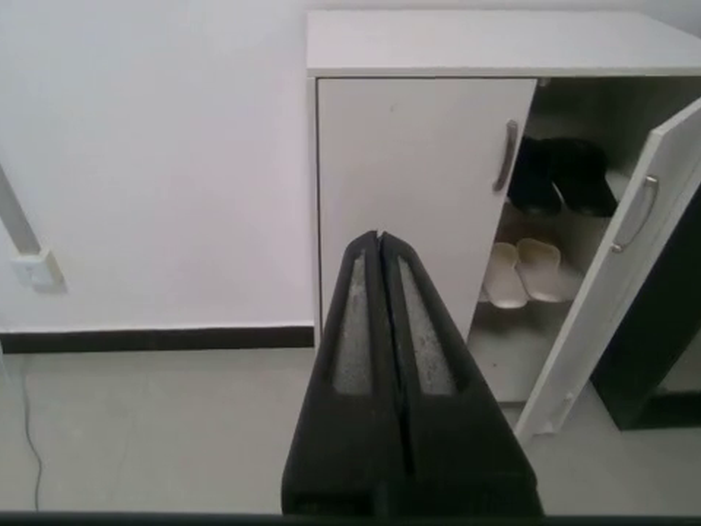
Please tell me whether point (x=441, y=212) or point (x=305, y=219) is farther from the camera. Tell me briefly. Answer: Point (x=305, y=219) is more distant.
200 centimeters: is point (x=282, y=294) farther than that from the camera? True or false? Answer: False.
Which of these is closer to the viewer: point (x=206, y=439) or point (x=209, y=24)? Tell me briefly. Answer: The closer one is point (x=209, y=24).
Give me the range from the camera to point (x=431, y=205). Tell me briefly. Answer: Point (x=431, y=205) sits about 61.3 centimeters away.
